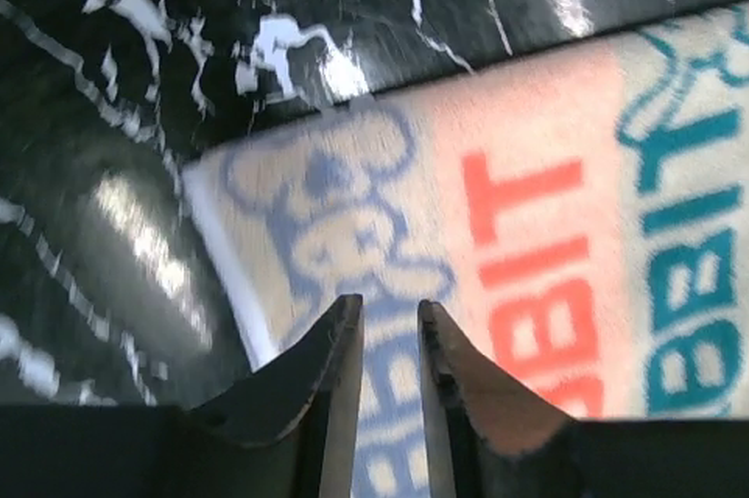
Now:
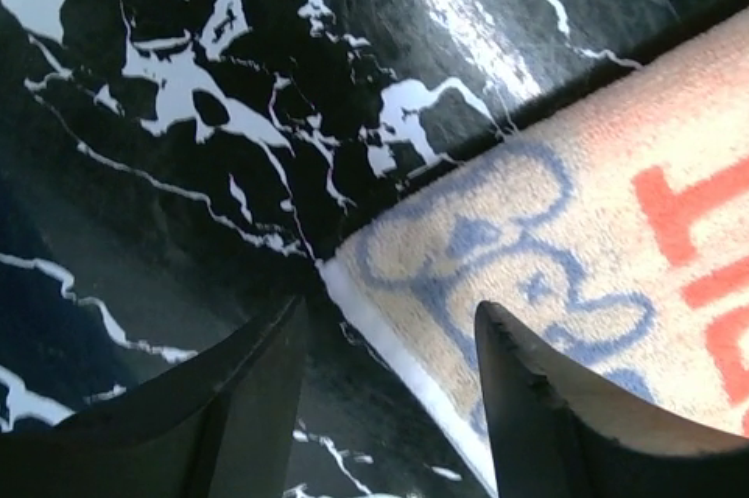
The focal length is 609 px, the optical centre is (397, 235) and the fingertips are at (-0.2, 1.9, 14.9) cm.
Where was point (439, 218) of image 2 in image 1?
[301, 150]
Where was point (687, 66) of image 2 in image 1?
[512, 74]
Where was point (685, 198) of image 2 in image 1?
[498, 187]
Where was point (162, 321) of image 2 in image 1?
out of view
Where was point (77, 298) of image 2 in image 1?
out of view
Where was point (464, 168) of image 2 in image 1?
[329, 115]
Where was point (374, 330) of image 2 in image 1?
[216, 239]
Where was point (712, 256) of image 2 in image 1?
[507, 244]
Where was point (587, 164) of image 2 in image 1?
[430, 132]
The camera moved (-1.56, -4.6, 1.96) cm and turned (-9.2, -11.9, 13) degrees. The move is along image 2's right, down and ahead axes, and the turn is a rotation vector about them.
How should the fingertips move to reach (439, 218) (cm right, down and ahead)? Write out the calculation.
Match in image 1: (301, 150)
Lens distortion: small
Corrected for the turn = (301, 150) rotated by (9.2, 11.9, -13) degrees = (398, 60)
Shift in y = 60 - 218 = -158 px
Pixels from centre = 60 - 235 = -175 px
Depth = (focal length * move down - pixels from centre * move ahead) / shift = (609 * (-4.6) - (-175) * 1.96) / (-158) = (-2801.4 - (-343)) / (-158) = -2458.4 / (-158) = 15.6 cm
Right of the camera = (x - centre x) * depth / focal length = (439 - 397) * 15.6 / 609 = 1.1 cm
Down from the camera = (y - centre y) * depth / focal length = (218 - 235) * 15.6 / 609 = -0.4 cm
From the fingertips = (right, down, depth) - fingertips = (1.1, -0.4, 15.6) - (-0.2, 1.9, 14.9) = (1.3, -2.3, 0.7) cm
If I closed now, would that point be between the fingertips? no
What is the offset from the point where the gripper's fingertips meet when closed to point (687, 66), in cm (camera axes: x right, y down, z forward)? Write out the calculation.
Match in image 1: (512, 74)
Lens distortion: small
Corrected for the turn = (512, 74) rotated by (9.2, 11.9, -13) degrees = (604, -90)
Shift in y = -90 - 66 = -156 px
Pixels from centre = -90 - 235 = -325 px
Depth = (focal length * move down - pixels from centre * move ahead) / shift = (609 * (-4.6) - (-325) * 1.96) / (-156) = (-2801.4 - (-637)) / (-156) = -2164.4 / (-156) = 13.9 cm
Right of the camera = (x - centre x) * depth / focal length = (687 - 397) * 13.9 / 609 = 6.6 cm
Down from the camera = (y - centre y) * depth / focal length = (66 - 235) * 13.9 / 609 = -3.9 cm
From the fingertips = (right, down, depth) - fingertips = (6.6, -3.9, 13.9) - (-0.2, 1.9, 14.9) = (6.8, -5.8, -1.0) cm
If I closed now, would that point be between the fingertips? no
